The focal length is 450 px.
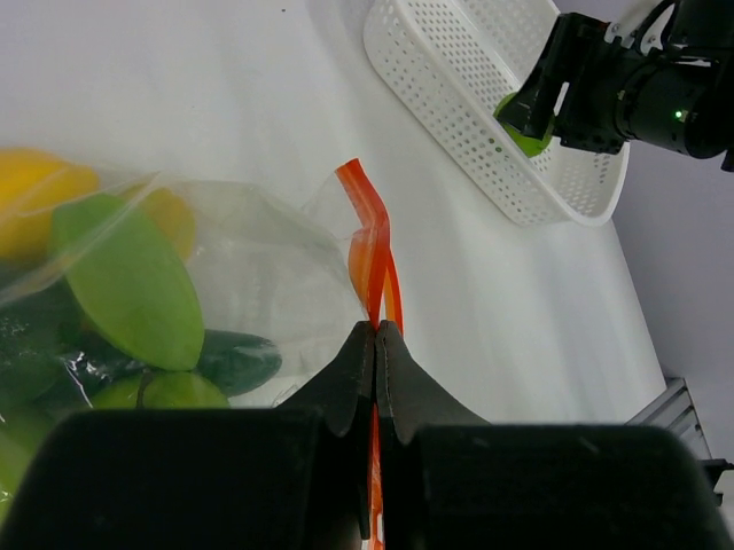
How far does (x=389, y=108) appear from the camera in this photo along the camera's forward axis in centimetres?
45.8

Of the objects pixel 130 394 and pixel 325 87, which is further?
pixel 325 87

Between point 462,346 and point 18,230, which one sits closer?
point 18,230

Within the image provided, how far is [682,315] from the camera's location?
65.8 centimetres

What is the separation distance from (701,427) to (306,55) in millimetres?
759

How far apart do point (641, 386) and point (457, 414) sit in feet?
2.145

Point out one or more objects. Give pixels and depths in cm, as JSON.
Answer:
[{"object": "dark-green cucumber", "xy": [234, 358], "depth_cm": 29.6}, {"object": "white basket", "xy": [447, 92], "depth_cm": 41.0}]

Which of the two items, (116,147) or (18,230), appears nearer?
(18,230)

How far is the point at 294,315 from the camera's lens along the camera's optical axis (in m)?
0.352

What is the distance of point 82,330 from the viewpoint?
234 mm

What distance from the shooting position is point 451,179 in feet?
1.597

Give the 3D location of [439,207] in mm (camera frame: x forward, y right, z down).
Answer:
(467, 70, -71)

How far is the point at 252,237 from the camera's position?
354mm

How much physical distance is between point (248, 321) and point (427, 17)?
0.415 metres

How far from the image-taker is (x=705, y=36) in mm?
275

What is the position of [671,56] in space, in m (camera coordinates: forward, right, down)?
(0.307, 0.207, -0.152)

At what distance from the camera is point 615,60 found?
34.9cm

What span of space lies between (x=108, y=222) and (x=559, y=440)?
0.929 ft
